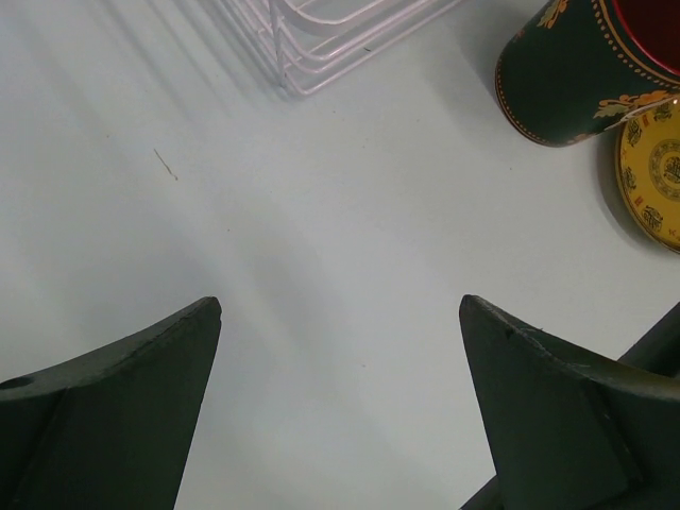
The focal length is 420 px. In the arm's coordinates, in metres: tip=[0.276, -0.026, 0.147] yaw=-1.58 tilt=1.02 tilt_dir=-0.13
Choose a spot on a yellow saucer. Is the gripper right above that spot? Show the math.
Yellow saucer: at (648, 165)
Where the gripper would land: (305, 299)
Offset right in the image: about 0.283 m
Offset up in the image: about 0.107 m
Image right, in the arm's axes = (cos(yaw), sin(yaw)) = (cos(-1.58), sin(-1.58)) = (-0.009, -1.000)
Image up, in the arm's axes = (-sin(yaw), cos(yaw)) = (1.000, -0.009)
Move = offset right * image right + offset up * image up = 0.283 * (-0.009, -1.000) + 0.107 * (1.000, -0.009) = (0.104, -0.284) m
Target = tip + move = (0.276, -0.026) + (0.104, -0.284) = (0.380, -0.310) m
Length of the move = sqrt(0.104^2 + (-0.284)^2) = 0.302 m
Lined up (within 0.02 m)? 0.302 >= 0.02, so no
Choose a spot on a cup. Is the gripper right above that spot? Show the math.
Cup: at (591, 63)
Where the gripper would land: (305, 299)
Offset right in the image: about 0.160 m
Offset up in the image: about 0.134 m
Image right, in the arm's axes = (cos(yaw), sin(yaw)) = (cos(-1.58), sin(-1.58)) = (-0.009, -1.000)
Image up, in the arm's axes = (-sin(yaw), cos(yaw)) = (1.000, -0.009)
Move = offset right * image right + offset up * image up = 0.160 * (-0.009, -1.000) + 0.134 * (1.000, -0.009) = (0.133, -0.161) m
Target = tip + move = (0.276, -0.026) + (0.133, -0.161) = (0.409, -0.187) m
Length of the move = sqrt(0.133^2 + (-0.161)^2) = 0.209 m
Lined up (within 0.02 m)? 0.209 >= 0.02, so no
